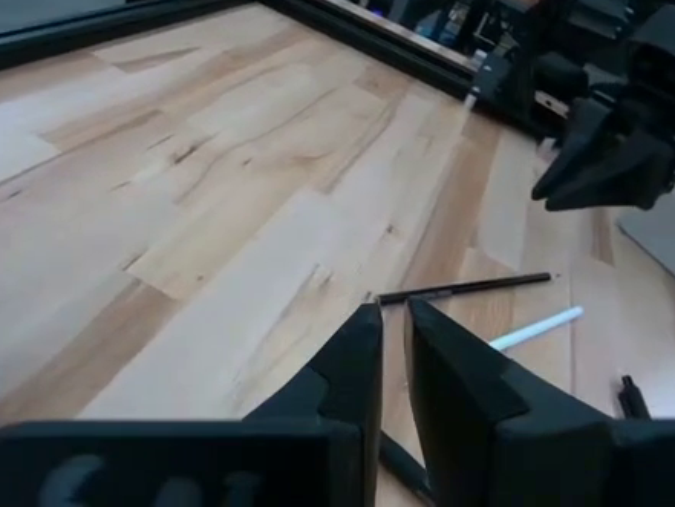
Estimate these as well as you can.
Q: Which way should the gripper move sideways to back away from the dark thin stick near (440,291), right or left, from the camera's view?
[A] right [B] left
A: B
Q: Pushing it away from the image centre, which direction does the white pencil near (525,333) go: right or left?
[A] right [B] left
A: A
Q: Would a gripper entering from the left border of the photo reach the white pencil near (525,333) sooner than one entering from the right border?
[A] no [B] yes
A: A
